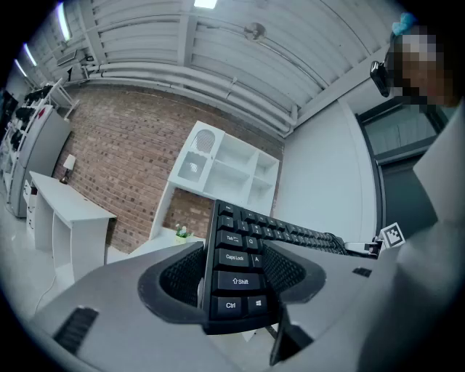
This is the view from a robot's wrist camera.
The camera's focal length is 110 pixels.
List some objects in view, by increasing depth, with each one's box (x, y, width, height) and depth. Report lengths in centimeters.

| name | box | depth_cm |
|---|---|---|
| white desk | [128, 227, 78, 31] | 85.1 |
| small green potted plant | [175, 224, 17, 21] | 85.7 |
| white shelf cabinet | [150, 121, 129, 118] | 94.1 |

